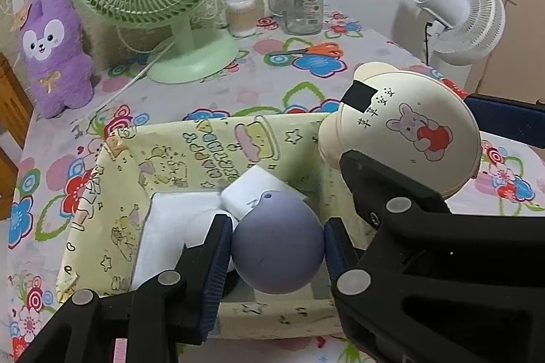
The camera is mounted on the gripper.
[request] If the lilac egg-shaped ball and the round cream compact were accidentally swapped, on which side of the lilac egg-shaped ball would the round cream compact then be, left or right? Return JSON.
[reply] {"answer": "left"}
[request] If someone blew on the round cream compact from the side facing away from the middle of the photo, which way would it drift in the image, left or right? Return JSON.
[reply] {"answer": "left"}
